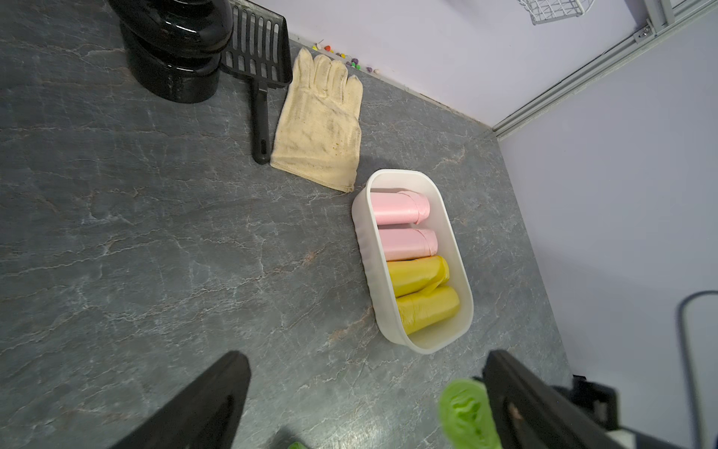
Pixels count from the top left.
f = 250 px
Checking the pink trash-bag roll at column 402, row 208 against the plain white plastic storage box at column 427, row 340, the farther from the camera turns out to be the pink trash-bag roll.
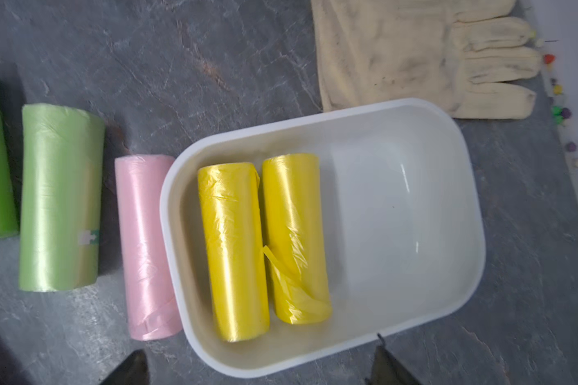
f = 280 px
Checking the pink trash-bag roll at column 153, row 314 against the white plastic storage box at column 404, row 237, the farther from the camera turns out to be the white plastic storage box.
